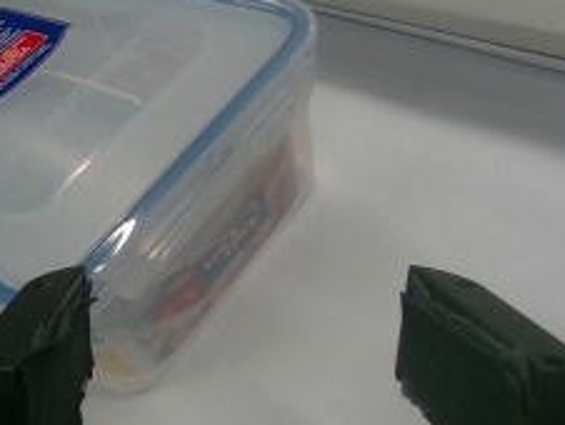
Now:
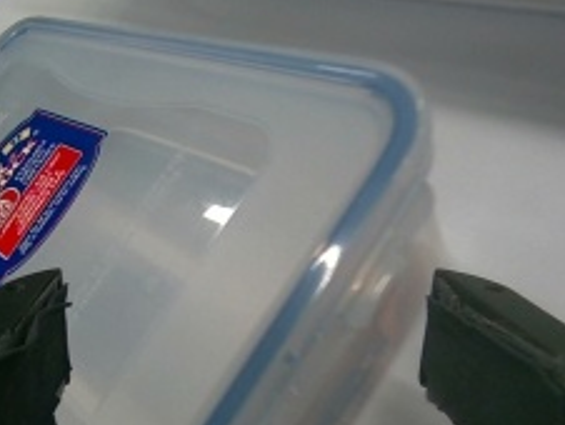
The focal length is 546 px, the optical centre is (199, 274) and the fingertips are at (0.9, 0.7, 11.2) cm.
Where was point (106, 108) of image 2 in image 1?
[66, 10]
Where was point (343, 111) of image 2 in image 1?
[257, 23]
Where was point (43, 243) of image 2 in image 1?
[8, 93]
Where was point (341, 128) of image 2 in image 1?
[252, 33]
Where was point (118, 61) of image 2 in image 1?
out of view
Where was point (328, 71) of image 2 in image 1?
out of view
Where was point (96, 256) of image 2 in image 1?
[58, 100]
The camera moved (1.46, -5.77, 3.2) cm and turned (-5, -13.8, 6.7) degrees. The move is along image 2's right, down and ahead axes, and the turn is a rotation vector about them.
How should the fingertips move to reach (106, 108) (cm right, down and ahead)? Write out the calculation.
Match in image 1: (66, 10)
Lens distortion: small
Corrected for the turn = (66, 10) rotated by (5, 13.8, -6.7) degrees = (164, -30)
Shift in y = -30 - 108 = -138 px
Pixels from centre = -30 - 274 = -304 px
Depth = (focal length * move down - pixels from centre * move ahead) / shift = (546 * (-5.77) - (-304) * 3.2) / (-138) = (-3150.42 - (-972.8)) / (-138) = -2177.62 / (-138) = 15.8 cm
Right of the camera = (x - centre x) * depth / focal length = (106 - 199) * 15.8 / 546 = -2.7 cm
Down from the camera = (y - centre y) * depth / focal length = (108 - 274) * 15.8 / 546 = -4.8 cm
Offset = (right, down, depth) - fingertips = (-2.7, -4.8, 15.8) - (0.9, 0.7, 11.2) = (-3.6, -5.5, 4.6) cm
If I closed now, would that point be between the fingertips? no
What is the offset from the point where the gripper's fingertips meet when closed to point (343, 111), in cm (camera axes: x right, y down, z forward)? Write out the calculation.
Match in image 1: (257, 23)
Lens distortion: small
Corrected for the turn = (257, 23) rotated by (5, 13.8, -6.7) degrees = (366, -66)
Shift in y = -66 - 111 = -177 px
Pixels from centre = -66 - 274 = -340 px
Depth = (focal length * move down - pixels from centre * move ahead) / shift = (546 * (-5.77) - (-340) * 3.2) / (-177) = (-3150.42 - (-1088)) / (-177) = -2062.42 / (-177) = 11.7 cm
Right of the camera = (x - centre x) * depth / focal length = (343 - 199) * 11.7 / 546 = 3.1 cm
Down from the camera = (y - centre y) * depth / focal length = (111 - 274) * 11.7 / 546 = -3.5 cm
Offset = (right, down, depth) - fingertips = (3.1, -3.5, 11.7) - (0.9, 0.7, 11.2) = (2.2, -4.2, 0.5) cm
If I closed now, would that point be between the fingertips? no
